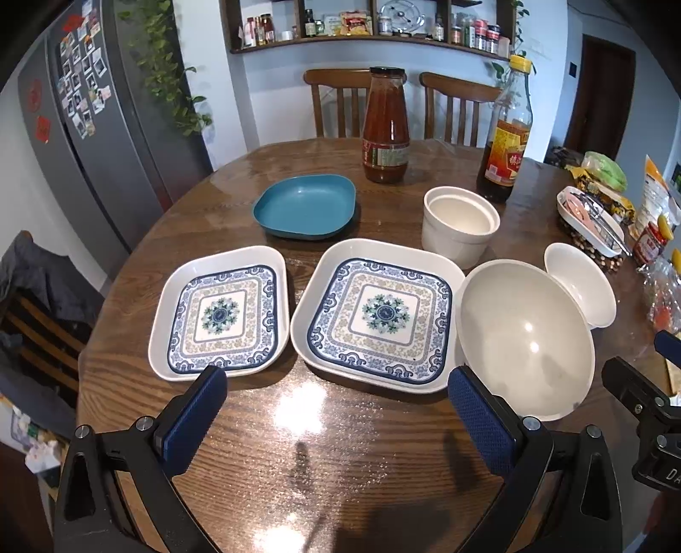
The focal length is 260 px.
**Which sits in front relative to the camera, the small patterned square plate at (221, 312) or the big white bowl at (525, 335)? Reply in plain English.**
Comparing the small patterned square plate at (221, 312) with the big white bowl at (525, 335), the nearer to the camera is the big white bowl.

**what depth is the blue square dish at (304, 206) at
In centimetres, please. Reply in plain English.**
In this image, the depth of the blue square dish at (304, 206) is roughly 34.2 cm.

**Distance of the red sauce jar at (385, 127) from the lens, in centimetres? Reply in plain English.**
From the lens, the red sauce jar at (385, 127) is about 30.9 cm away.

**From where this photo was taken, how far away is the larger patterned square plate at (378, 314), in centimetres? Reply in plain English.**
Along the camera's viewing axis, the larger patterned square plate at (378, 314) is 23.7 cm out.

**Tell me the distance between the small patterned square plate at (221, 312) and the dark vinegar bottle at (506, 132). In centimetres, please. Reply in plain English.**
The vector from the small patterned square plate at (221, 312) to the dark vinegar bottle at (506, 132) has a length of 42.3 cm.

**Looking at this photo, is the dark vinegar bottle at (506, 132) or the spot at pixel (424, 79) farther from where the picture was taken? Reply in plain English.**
Of the dark vinegar bottle at (506, 132) and the spot at pixel (424, 79), the more distant from the viewpoint is the spot at pixel (424, 79).

